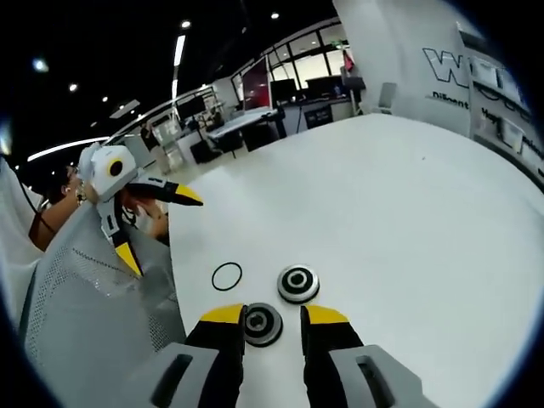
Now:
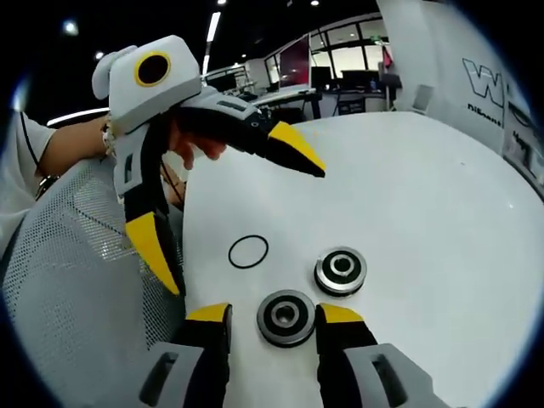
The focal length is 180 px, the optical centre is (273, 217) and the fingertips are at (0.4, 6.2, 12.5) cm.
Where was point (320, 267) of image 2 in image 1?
[280, 283]
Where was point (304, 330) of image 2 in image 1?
[271, 332]
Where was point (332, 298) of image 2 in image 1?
[294, 306]
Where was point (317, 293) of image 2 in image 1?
[282, 303]
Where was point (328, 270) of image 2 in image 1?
[286, 285]
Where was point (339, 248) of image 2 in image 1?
[294, 266]
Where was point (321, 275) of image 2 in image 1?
[281, 289]
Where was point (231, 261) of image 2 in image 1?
[214, 285]
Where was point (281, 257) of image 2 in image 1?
[254, 277]
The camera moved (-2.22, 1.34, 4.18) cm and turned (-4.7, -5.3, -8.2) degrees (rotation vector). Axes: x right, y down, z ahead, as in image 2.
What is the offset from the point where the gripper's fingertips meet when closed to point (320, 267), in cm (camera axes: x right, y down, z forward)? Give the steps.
Same point in image 1: (280, 283)
Lens distortion: too large to triangulate
Depth ≈ 13.6 cm
Right of the camera ≈ 3.7 cm
Down from the camera ≈ 3.9 cm
From the fingertips = (right, down, depth) − fingertips = (3.7, 3.9, 13.6) − (0.4, 6.2, 12.5) = (3.3, -2.3, 1.1) cm
Is that point where the fingertips would close? no
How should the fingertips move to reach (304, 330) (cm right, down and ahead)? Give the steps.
Same point in image 1: (271, 332)
Lens distortion: too large to triangulate
Depth ≈ 10.2 cm
Right of the camera ≈ 2.0 cm
Down from the camera ≈ 7.5 cm
From the fingertips = (right, down, depth) − fingertips = (2.0, 7.5, 10.2) − (0.4, 6.2, 12.5) = (1.6, 1.3, -2.3) cm
Is that point where the fingertips would close? maybe
